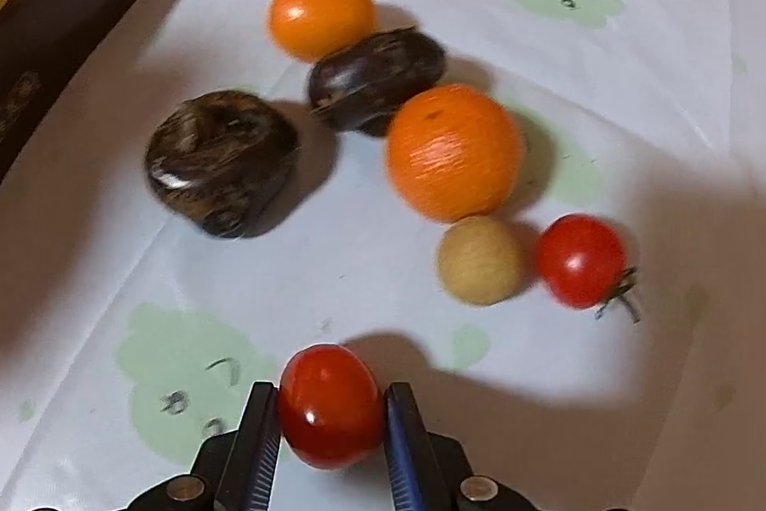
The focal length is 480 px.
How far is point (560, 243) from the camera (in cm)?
12.0
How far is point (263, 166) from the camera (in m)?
0.138
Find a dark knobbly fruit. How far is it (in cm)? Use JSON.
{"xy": [364, 82], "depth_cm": 12.9}
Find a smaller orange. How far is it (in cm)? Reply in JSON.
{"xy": [316, 15], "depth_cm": 14.9}
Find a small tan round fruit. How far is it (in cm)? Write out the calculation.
Position in the image: (477, 256)
Edge pixels: (458, 222), (498, 301)
Size in pixels = sqrt((498 - 458)^2 + (301 - 222)^2) = 89 px
True size ≈ 2.3 cm
Distance = focal length * true size / size in pixels = 480 * 2.3 / 89 = 12.4 cm
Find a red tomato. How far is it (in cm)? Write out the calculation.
Position in the image: (329, 394)
Edge pixels: (314, 345), (344, 466)
Size in pixels = sqrt((344 - 314)^2 + (466 - 345)^2) = 125 px
True size ≈ 3.1 cm
Distance = focal length * true size / size in pixels = 480 * 3.1 / 125 = 11.9 cm
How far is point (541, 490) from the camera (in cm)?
11.3
